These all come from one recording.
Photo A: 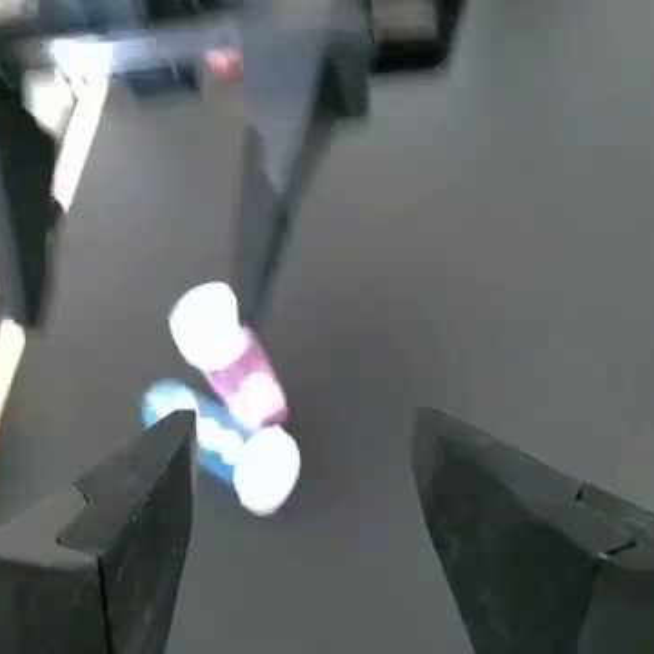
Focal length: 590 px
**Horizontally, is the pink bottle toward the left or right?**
Left.

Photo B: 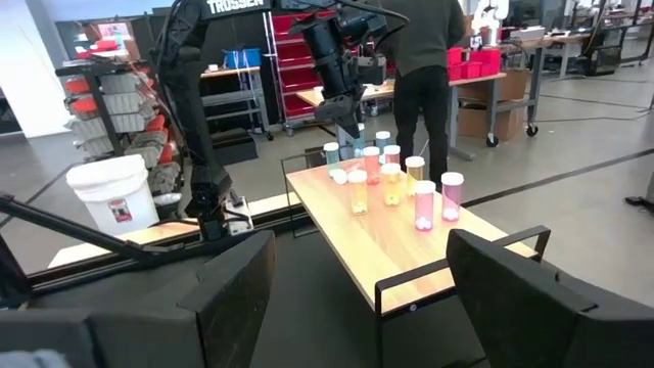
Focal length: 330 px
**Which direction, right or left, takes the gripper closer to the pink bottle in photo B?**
Right.

